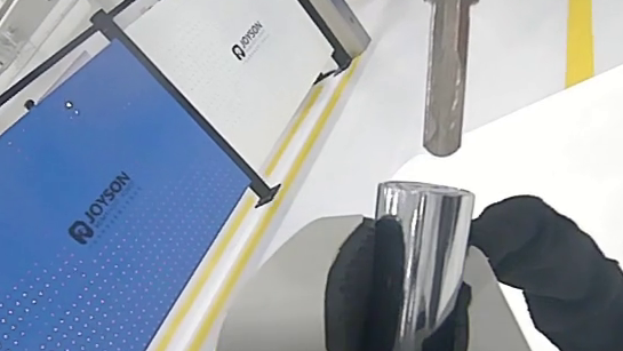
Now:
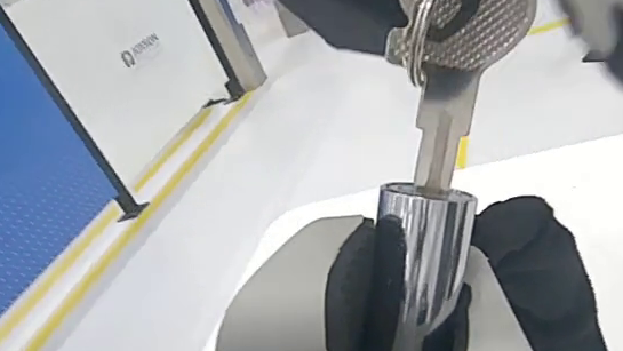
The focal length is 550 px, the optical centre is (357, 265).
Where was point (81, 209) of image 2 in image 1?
[222, 202]
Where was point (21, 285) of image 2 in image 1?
[183, 278]
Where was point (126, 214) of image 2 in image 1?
[261, 199]
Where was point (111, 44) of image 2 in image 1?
[221, 40]
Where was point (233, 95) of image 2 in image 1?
[341, 64]
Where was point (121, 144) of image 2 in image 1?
[247, 134]
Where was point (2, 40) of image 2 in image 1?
[128, 60]
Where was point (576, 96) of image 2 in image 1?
out of view
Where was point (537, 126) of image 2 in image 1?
out of view
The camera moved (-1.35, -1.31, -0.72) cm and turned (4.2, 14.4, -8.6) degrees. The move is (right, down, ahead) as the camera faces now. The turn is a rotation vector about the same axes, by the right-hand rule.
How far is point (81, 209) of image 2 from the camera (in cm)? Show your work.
Match in image 1: (222, 202)
Lens distortion: small
With the camera's turn undone = (222, 202) rotated by (-4.2, -14.4, 8.6) degrees = (74, 206)
Disparity in x = 74 - 81 = -7 px, too small to triangulate
Depth by eye ≈ 257.0 cm
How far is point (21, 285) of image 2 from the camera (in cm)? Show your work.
Match in image 1: (183, 278)
Lens distortion: too large to triangulate
Depth by eye ≈ 223.9 cm
